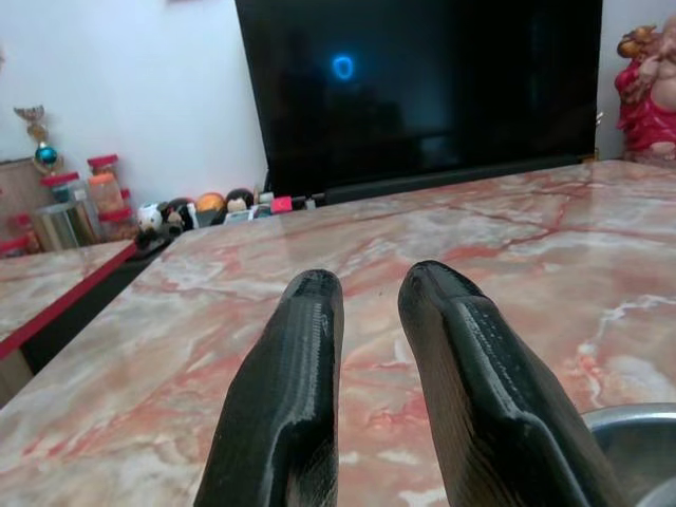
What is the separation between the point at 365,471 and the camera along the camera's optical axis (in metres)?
0.237

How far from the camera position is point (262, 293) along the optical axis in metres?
0.493

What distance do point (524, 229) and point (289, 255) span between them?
31.5 centimetres

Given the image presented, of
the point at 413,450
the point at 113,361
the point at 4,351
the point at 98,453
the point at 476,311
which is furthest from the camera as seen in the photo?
the point at 4,351

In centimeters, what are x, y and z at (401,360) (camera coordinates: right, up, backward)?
(4.8, -8.4, -32.6)

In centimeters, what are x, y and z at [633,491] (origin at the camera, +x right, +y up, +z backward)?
(11.3, -9.2, -16.2)

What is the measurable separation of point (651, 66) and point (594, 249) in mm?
1107

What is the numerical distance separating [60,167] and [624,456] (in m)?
1.753

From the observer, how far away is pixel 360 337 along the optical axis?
368 mm

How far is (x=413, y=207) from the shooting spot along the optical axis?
0.736 meters

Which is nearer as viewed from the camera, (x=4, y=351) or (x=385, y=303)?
(x=385, y=303)

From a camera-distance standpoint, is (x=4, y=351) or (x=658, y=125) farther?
(x=658, y=125)

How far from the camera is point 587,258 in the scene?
0.438m

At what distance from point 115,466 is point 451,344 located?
29.0 centimetres

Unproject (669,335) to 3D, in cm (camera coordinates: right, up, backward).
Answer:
(23.5, -6.0, -30.1)

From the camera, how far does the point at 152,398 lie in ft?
1.102

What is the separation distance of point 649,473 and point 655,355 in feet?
0.494

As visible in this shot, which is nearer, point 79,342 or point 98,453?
point 98,453

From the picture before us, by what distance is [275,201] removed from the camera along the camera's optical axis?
1.310m

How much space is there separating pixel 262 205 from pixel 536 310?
1.092m

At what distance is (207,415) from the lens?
1.004ft

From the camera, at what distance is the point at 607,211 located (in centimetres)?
55.8

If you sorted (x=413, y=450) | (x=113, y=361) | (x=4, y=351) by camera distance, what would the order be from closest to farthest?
(x=413, y=450)
(x=113, y=361)
(x=4, y=351)
